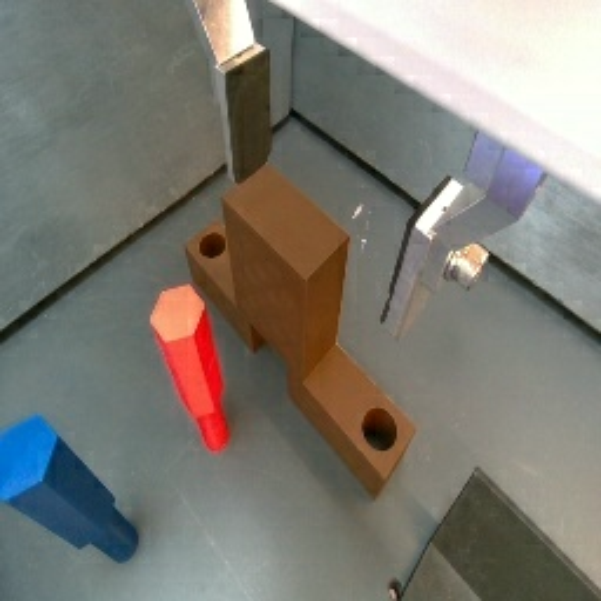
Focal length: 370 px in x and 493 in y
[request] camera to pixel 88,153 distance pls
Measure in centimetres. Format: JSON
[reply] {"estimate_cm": 28.5}
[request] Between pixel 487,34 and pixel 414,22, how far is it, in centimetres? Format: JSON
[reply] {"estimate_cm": 1.3}
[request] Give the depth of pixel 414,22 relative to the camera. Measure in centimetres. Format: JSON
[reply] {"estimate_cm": 6.9}
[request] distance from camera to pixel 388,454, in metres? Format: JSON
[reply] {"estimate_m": 0.197}
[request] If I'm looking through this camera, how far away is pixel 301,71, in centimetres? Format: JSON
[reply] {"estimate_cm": 38.9}
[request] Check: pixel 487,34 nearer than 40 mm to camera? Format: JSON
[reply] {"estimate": false}
